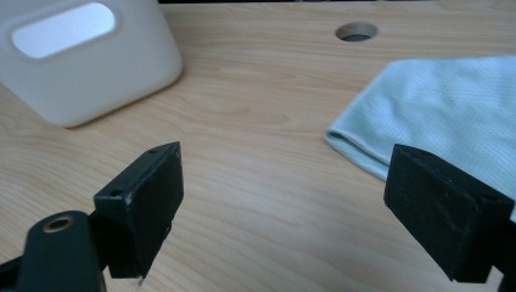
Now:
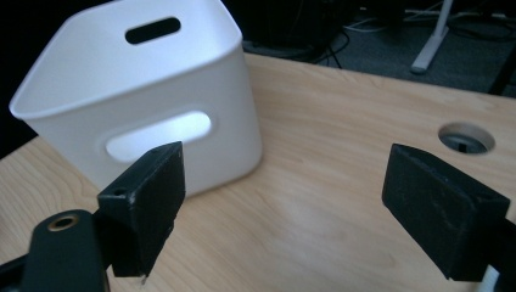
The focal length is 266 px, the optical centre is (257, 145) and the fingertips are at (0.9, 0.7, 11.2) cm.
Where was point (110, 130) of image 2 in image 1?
[12, 19]
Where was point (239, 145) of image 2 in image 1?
[150, 46]
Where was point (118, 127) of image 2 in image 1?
[19, 15]
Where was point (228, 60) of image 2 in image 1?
out of view
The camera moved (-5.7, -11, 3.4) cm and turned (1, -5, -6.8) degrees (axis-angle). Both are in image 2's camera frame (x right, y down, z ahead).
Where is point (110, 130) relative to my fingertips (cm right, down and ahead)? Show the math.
Match in image 1: (12, 19)
Lens distortion: small
With the camera's turn undone = (12, 19) rotated by (-1, 5, 6.8) degrees = (68, 8)
Shift in y = 8 − 130 = -122 px
Pixels from centre = 8 − 145 = -137 px
Depth = (focal length × move down − pixels from centre × move ahead) ÷ shift = (266 × (-11) − (-137) × 3.4) ÷ (-122) = (-2926 − (-465.8)) ÷ (-122) = -2460.2 ÷ (-122) = 20.2 cm
Right of the camera = (x − centre x) × depth ÷ focal length = (110 − 257) × 20.2 ÷ 266 = -11.2 cm
Down from the camera = (y − centre y) × depth ÷ focal length = (130 − 145) × 20.2 ÷ 266 = -1.1 cm
From the fingertips = (right, down, depth) − fingertips = (-11.2, -1.1, 20.2) − (0.9, 0.7, 11.2) = (-12.1, -1.8, 9.0) cm
If I closed now, would that point be between the fingertips? no
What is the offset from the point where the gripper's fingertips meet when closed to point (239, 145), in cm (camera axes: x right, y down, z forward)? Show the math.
Match in image 1: (150, 46)
Lens distortion: small
With the camera's turn undone = (150, 46) rotated by (-1, 5, 6.8) degrees = (188, 44)
Shift in y = 44 − 145 = -101 px
Pixels from centre = 44 − 145 = -101 px
Depth = (focal length × move down − pixels from centre × move ahead) ÷ shift = (266 × (-11) − (-101) × 3.4) ÷ (-101) = (-2926 − (-343.4)) ÷ (-101) = -2582.6 ÷ (-101) = 25.6 cm
Right of the camera = (x − centre x) × depth ÷ focal length = (239 − 257) × 25.6 ÷ 266 = -1.7 cm
Down from the camera = (y − centre y) × depth ÷ focal length = (145 − 145) × 25.6 ÷ 266 = 0.0 cm
From the fingertips = (right, down, depth) − fingertips = (-1.7, 0.0, 25.6) − (0.9, 0.7, 11.2) = (-2.6, -0.7, 14.4) cm
If I closed now, would that point be between the fingertips? no
